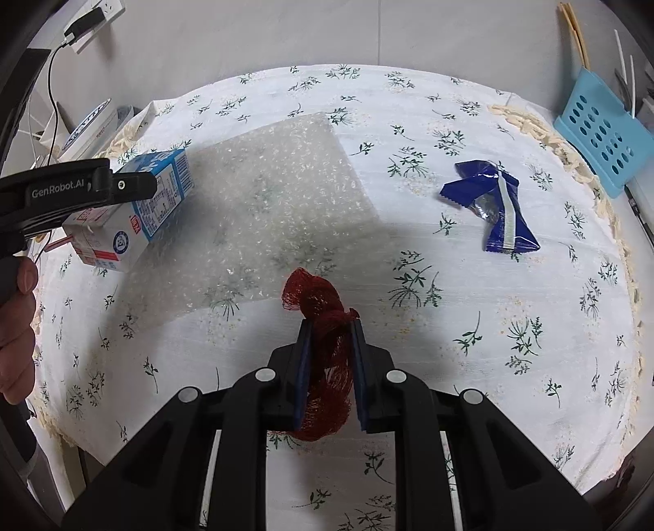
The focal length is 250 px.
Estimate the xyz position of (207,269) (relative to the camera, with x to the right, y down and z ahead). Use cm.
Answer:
(-9.7, 0.2, 17.8)

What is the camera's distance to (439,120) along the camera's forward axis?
0.745ft

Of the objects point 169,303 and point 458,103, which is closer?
point 169,303

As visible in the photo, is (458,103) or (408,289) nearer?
(408,289)

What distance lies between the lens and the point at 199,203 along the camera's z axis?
204 millimetres

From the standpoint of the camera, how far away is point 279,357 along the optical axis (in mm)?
85

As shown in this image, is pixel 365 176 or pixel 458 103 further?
pixel 458 103

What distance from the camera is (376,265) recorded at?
170 mm

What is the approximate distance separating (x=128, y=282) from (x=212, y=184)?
5.00 inches

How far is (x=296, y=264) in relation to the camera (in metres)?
0.174

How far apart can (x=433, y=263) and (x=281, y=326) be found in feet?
0.369

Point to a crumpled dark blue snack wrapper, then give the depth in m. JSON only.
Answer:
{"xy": [496, 204], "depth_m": 0.159}

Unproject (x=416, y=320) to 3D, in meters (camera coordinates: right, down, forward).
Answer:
(0.053, 0.035, 0.154)

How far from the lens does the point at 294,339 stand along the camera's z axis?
155 mm

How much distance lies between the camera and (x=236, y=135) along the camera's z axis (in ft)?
0.787

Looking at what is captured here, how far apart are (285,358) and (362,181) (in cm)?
16.0

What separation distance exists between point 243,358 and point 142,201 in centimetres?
12.7

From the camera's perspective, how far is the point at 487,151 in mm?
207
